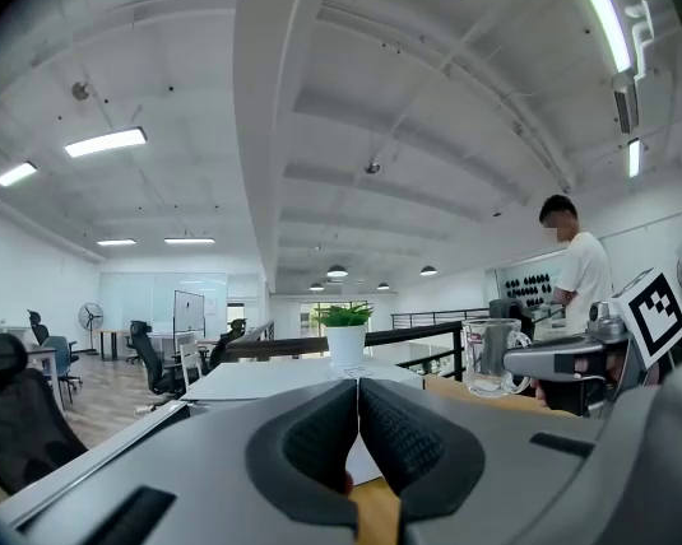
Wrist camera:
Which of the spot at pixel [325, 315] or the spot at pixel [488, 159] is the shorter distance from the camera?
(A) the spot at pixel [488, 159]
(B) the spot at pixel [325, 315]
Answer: B
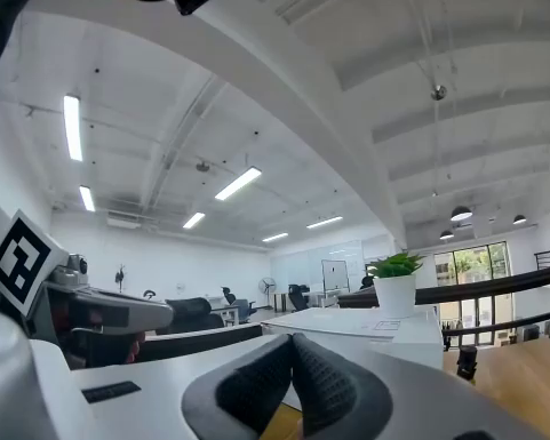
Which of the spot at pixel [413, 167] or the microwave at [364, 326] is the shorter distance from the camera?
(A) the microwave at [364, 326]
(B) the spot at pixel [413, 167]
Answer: A
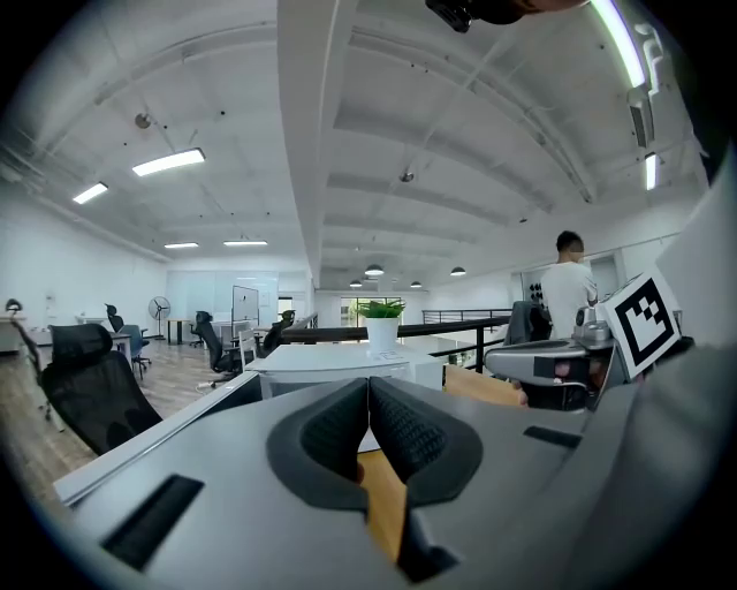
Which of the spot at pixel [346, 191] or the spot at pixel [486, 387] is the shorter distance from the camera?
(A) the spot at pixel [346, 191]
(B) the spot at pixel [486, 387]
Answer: B
